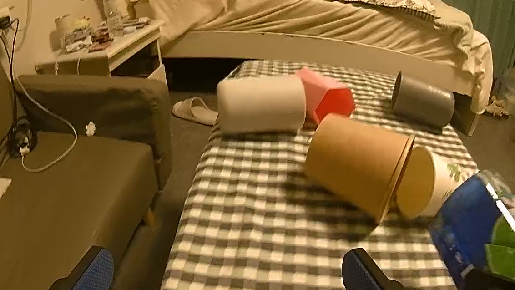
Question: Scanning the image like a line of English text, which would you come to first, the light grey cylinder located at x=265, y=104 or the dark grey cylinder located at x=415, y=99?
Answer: the light grey cylinder

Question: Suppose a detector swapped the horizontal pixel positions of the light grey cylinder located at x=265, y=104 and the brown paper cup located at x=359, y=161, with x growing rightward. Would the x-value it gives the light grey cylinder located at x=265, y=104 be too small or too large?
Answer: too large

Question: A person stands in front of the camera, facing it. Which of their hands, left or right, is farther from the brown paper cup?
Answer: right

